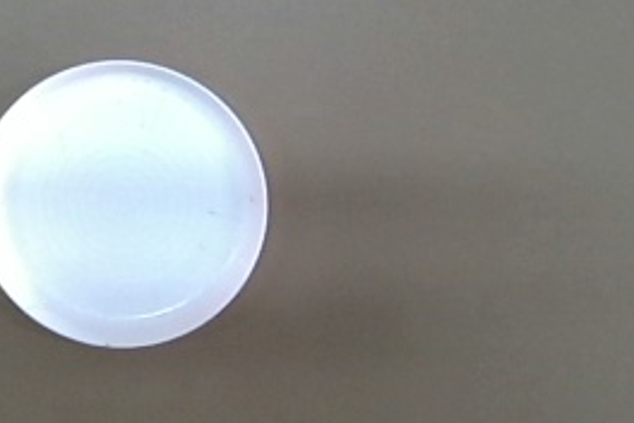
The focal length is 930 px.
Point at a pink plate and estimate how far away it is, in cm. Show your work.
Position in the image: (121, 203)
Edges: (120, 61), (120, 347)
Apparent size = 347 − 61 = 286 px
True size ≈ 18.5 cm
Distance = focal length × true size / apparent size = 930 × 18.5 / 286 = 60.2 cm
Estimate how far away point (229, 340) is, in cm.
62.2
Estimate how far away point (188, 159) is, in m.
0.598
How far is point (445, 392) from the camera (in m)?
0.631
